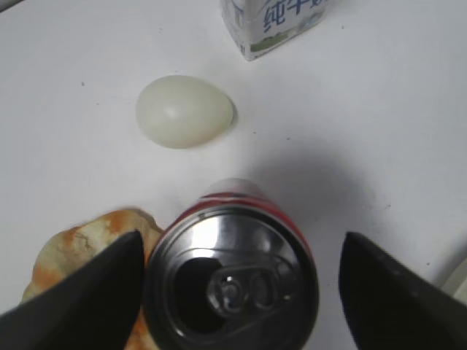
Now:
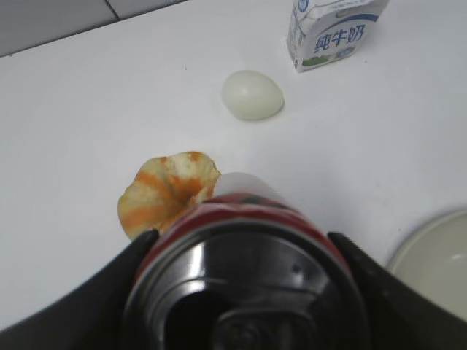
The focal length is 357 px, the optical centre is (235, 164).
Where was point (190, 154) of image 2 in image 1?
[109, 219]
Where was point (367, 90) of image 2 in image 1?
[352, 70]
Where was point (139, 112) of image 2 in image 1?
[25, 164]
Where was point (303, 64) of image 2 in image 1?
[253, 50]
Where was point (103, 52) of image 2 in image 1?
out of view
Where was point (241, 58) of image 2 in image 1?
[160, 54]
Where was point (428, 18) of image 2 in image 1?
out of view
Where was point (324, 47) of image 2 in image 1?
[278, 21]
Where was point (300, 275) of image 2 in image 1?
moved
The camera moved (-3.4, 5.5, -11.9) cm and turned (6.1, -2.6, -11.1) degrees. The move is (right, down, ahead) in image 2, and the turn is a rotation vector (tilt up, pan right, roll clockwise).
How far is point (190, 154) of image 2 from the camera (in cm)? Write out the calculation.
Same point in image 1: (109, 219)
Lens distortion: small
With the camera's turn undone = (109, 219) rotated by (-6.1, 2.6, 11.1) degrees = (113, 233)
Parallax in y = 233 - 154 = 79 px
Pixels from centre = 233 - 164 = 69 px
Depth = (focal length * move down - pixels from centre * move ahead) / parallax = (357 * 5.5 - 69 * (-11.9)) / 79 = (1963.5 - (-821.1)) / 79 = 2784.6 / 79 = 35.2 cm
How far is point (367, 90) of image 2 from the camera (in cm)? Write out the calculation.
Same point in image 1: (352, 70)
Lens distortion: small
With the camera's turn undone = (352, 70) rotated by (-6.1, 2.6, 11.1) degrees = (380, 134)
Parallax in y = 134 - 90 = 44 px
Pixels from centre = 134 - 164 = -30 px
Depth = (focal length * move down - pixels from centre * move ahead) / parallax = (357 * 5.5 - (-30) * (-11.9)) / 44 = (1963.5 - 357) / 44 = 1606.5 / 44 = 36.5 cm
